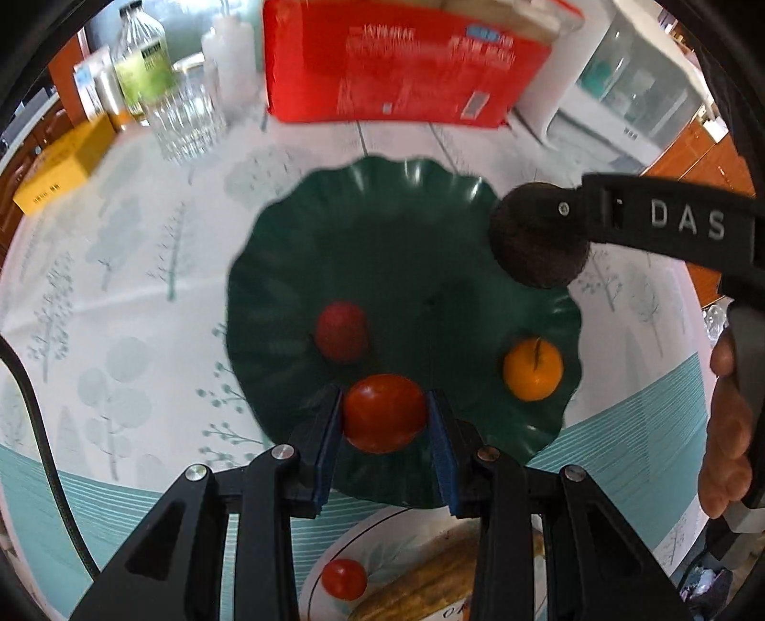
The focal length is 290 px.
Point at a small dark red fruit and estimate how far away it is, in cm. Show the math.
Position in the image: (341, 330)
Endpoints: (341, 301), (341, 364)
Size in the image = 364 - 301 = 63 px
Real size ≈ 3.3 cm
Depth = focal length × real size / size in the image = 290 × 3.3 / 63 = 15.2 cm
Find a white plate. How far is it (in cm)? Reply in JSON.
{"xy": [379, 545], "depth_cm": 14.2}
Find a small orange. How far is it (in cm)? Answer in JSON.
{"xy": [532, 368], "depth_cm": 15.6}
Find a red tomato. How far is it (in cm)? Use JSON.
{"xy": [385, 419], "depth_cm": 10.5}
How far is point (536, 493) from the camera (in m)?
0.062
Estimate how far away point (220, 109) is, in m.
0.210
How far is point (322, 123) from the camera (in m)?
0.247
